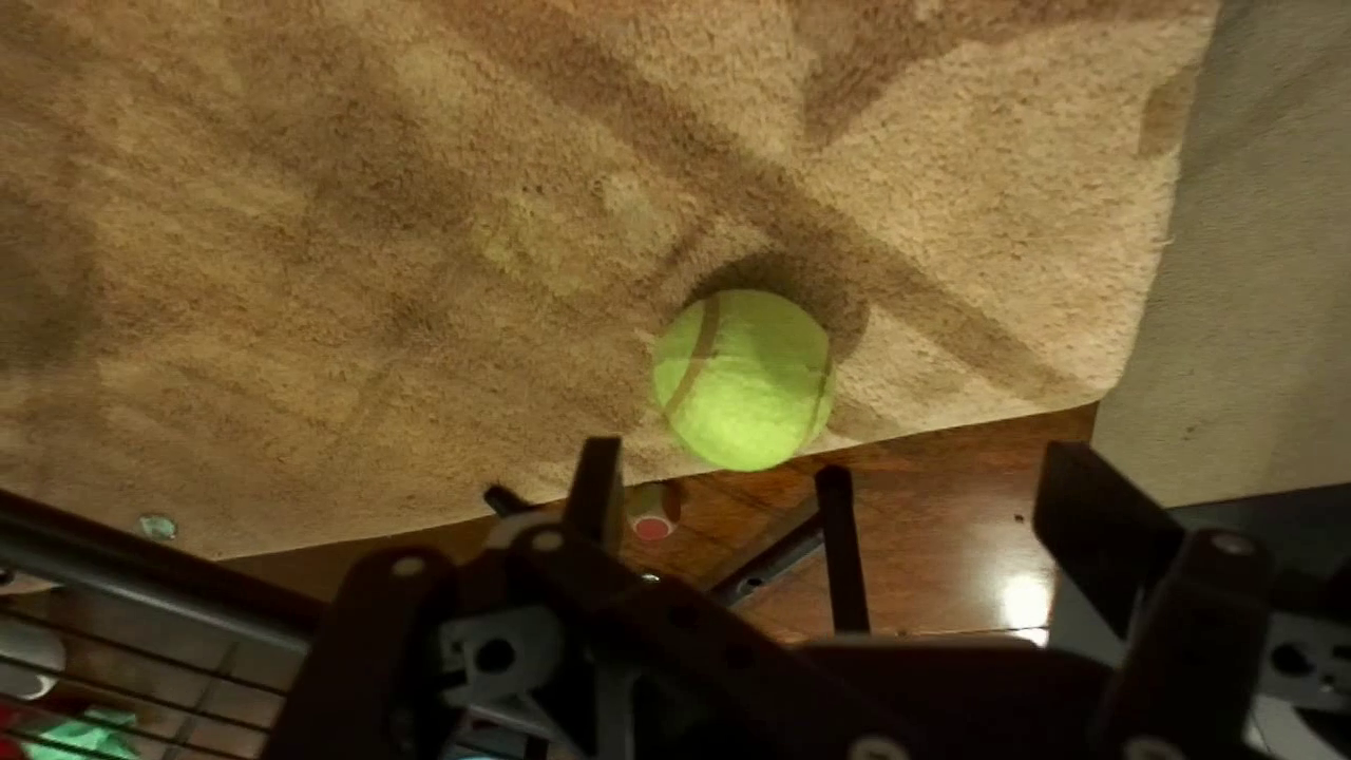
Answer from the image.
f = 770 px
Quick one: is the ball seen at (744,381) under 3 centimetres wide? No.
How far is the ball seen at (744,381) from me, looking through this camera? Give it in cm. 24.2 centimetres.
